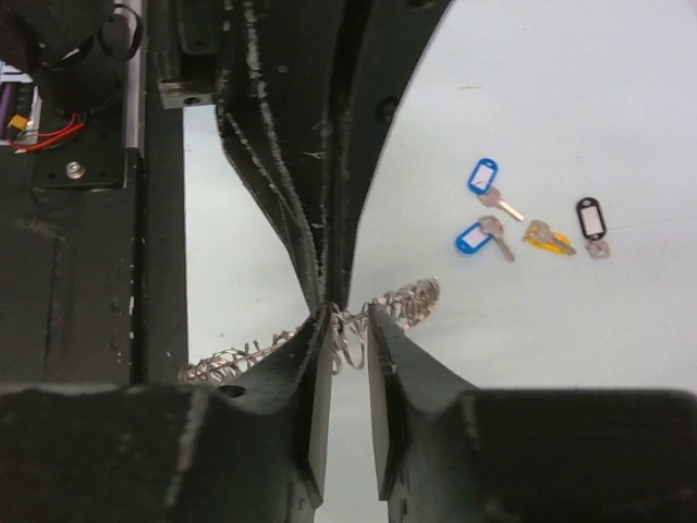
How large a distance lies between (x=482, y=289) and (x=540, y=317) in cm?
6.1

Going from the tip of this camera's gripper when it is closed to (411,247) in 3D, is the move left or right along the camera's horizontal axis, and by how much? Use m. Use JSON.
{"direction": "right", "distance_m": 0.056}

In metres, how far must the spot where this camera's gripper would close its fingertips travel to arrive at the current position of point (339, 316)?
0.016

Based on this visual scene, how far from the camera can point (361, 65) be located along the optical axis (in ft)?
0.351

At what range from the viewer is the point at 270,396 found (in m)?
0.073

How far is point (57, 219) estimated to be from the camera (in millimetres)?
358

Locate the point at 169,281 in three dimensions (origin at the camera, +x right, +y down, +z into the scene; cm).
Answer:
(-15.8, 1.5, 36.4)

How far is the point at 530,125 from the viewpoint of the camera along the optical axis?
481 mm

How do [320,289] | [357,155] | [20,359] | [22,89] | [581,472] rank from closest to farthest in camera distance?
[581,472], [357,155], [320,289], [20,359], [22,89]

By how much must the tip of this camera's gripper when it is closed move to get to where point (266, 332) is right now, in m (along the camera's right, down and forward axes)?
(-0.072, 0.041, 0.206)

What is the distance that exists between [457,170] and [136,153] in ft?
1.028

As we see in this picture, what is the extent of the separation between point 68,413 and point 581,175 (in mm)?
525

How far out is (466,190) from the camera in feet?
1.432

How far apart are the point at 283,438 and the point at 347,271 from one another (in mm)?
108

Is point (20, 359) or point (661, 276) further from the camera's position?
point (661, 276)

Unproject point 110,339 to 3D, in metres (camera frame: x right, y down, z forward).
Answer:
(-0.192, 0.060, 0.333)

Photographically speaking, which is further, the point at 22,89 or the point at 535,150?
the point at 535,150

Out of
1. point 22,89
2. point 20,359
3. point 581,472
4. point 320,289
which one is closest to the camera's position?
point 581,472

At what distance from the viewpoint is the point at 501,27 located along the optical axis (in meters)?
0.527

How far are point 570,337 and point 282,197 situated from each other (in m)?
0.353

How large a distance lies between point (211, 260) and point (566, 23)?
539 millimetres

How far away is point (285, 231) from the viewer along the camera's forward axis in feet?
0.521

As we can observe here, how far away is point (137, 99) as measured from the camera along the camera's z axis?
409 mm

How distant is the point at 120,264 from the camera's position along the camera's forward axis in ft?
1.161

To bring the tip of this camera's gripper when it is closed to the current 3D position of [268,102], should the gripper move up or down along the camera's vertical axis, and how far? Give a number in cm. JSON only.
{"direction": "up", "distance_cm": 5.8}

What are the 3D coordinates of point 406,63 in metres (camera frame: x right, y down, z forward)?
(0.014, -0.053, 0.112)
